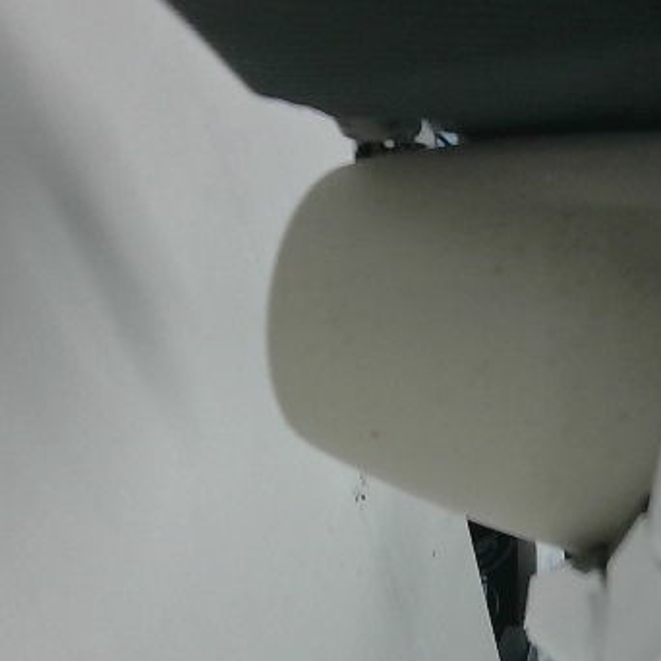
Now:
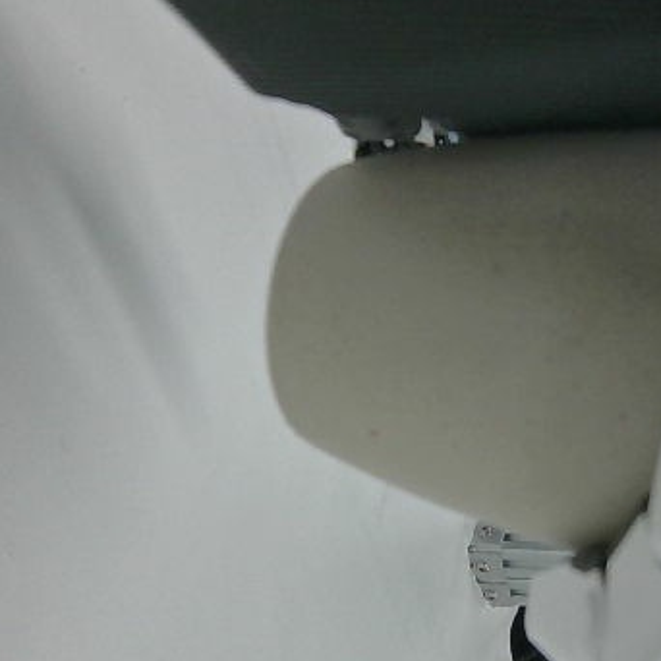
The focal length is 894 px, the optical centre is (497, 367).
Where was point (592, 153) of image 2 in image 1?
moved
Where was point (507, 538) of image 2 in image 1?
hidden
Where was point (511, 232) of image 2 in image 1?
moved
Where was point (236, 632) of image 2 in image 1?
[37, 292]
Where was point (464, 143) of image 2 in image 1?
moved
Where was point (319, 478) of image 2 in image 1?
[181, 161]
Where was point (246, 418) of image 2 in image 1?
[56, 26]
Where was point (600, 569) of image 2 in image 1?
on the gripper
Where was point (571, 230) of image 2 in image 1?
moved
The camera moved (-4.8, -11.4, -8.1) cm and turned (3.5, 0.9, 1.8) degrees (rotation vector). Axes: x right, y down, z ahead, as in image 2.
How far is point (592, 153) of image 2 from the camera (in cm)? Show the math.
Match in image 1: it moved, so can't triangulate
Estimated depth: about 11.0 cm
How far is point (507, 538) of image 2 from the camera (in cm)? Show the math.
Match in image 1: hidden, so can't triangulate
Estimated depth: about 67.8 cm
